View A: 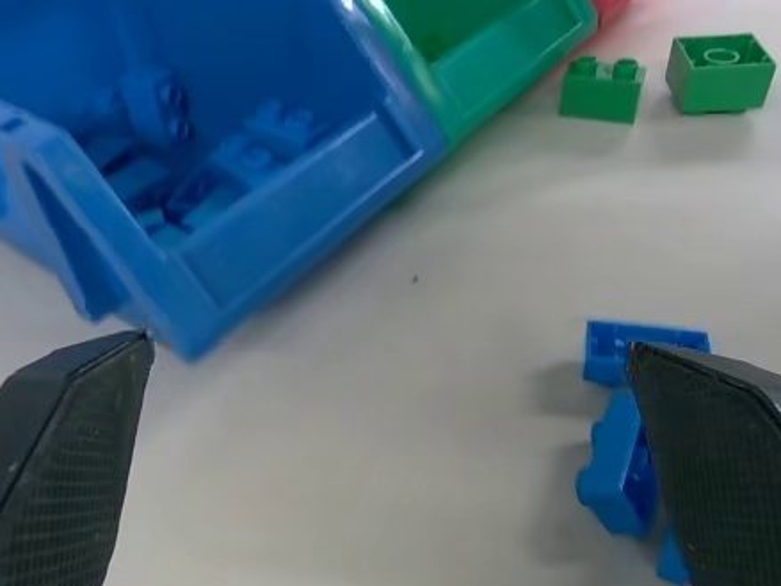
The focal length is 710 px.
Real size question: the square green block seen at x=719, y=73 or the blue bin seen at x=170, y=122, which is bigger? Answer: the blue bin
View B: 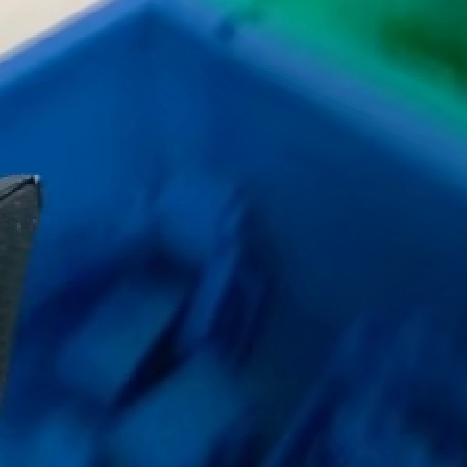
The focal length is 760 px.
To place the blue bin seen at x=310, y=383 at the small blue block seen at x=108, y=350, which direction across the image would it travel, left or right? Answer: left
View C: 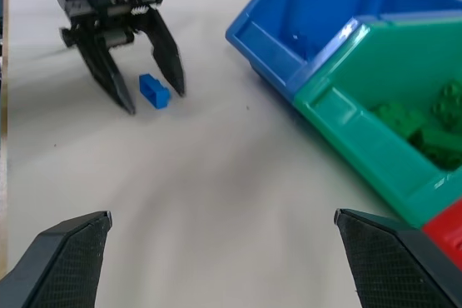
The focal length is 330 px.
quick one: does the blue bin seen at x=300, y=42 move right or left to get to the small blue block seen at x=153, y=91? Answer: left
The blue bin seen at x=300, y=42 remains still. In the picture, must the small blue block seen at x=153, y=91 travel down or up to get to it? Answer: up
